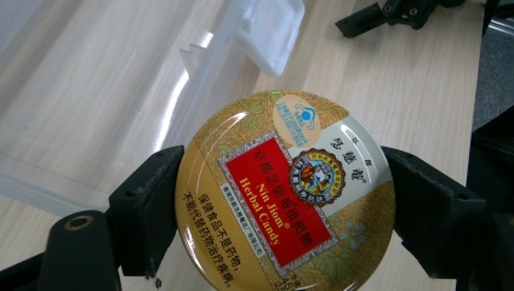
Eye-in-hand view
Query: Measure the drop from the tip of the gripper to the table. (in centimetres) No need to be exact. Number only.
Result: 11
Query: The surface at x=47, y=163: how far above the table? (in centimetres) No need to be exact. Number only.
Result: 0
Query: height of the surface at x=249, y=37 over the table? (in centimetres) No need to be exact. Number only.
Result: 9
